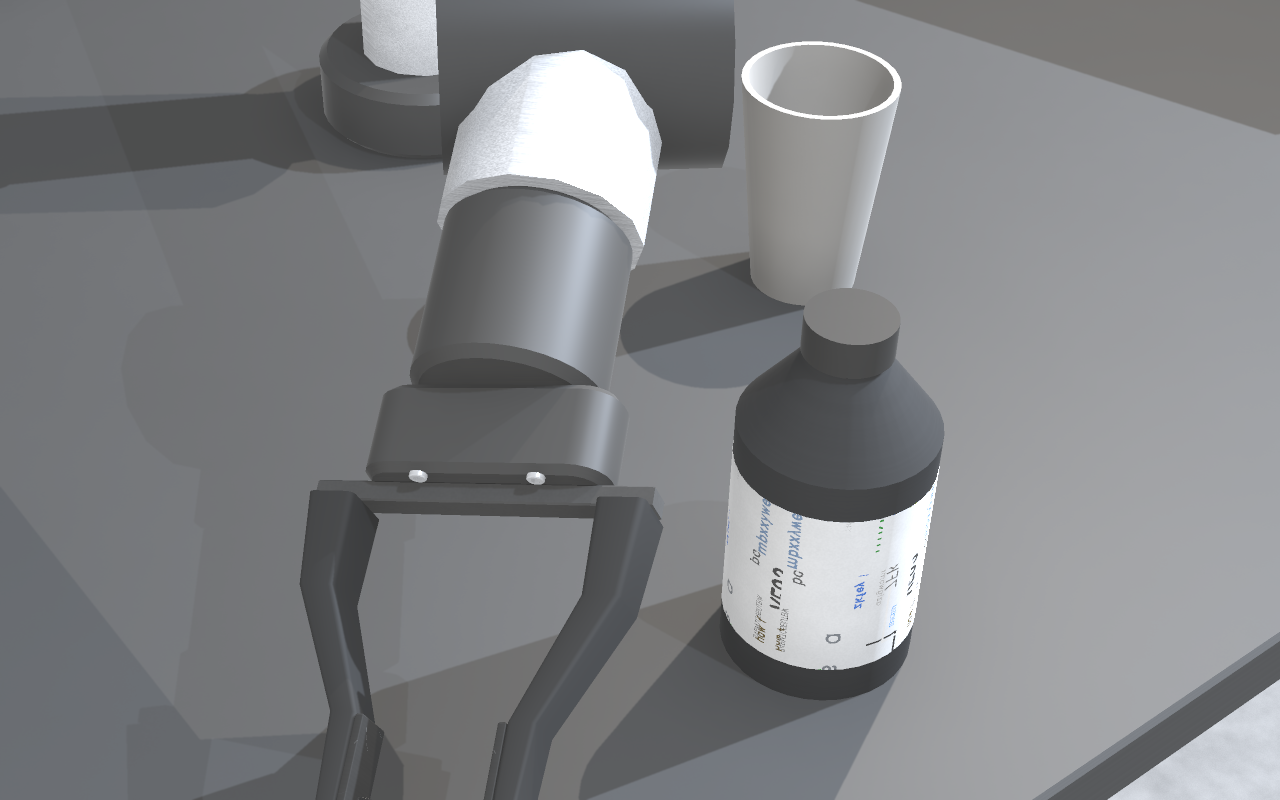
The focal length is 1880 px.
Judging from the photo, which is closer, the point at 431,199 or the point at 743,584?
the point at 743,584

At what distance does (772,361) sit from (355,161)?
24.5 centimetres

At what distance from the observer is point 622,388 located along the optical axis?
76.9 centimetres

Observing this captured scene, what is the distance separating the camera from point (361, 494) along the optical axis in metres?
0.515

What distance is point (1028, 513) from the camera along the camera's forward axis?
28.17 inches

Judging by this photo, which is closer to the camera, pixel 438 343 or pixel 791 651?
pixel 438 343

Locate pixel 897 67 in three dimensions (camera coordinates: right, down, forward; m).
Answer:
(0.136, -0.175, 0.990)

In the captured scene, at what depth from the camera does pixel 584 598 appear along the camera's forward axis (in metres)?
0.476

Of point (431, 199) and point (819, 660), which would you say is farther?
point (431, 199)

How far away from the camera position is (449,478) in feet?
1.663

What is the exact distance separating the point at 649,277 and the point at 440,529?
185mm

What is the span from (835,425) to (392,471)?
0.146 meters

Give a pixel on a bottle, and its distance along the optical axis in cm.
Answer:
(830, 506), 58.3 cm

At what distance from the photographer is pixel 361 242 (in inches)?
33.37

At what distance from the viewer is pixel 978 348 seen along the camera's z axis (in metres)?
0.797

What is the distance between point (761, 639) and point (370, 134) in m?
0.380

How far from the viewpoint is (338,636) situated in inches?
19.34

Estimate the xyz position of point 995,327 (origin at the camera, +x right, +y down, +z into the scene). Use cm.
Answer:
(15.3, -3.1, 80.9)
